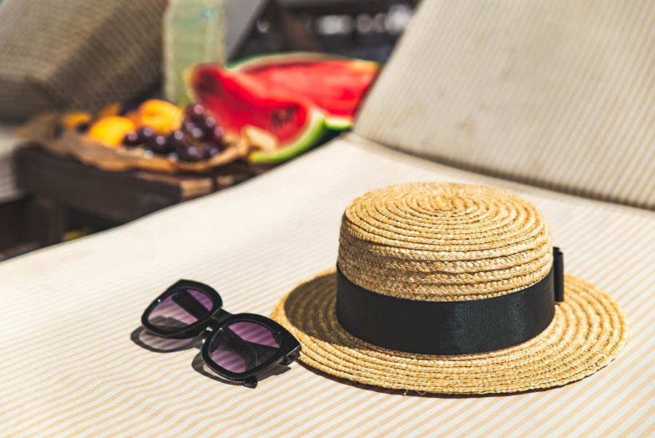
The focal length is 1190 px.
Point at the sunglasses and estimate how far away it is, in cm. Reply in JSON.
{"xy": [221, 332], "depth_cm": 100.3}
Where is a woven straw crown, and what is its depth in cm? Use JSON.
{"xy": [443, 243], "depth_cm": 95.0}
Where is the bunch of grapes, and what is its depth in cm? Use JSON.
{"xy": [183, 138], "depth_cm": 154.0}
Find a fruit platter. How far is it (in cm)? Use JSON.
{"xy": [219, 116], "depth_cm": 173.6}
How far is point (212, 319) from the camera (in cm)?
102.8
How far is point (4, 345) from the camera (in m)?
1.043
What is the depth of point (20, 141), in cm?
172.4
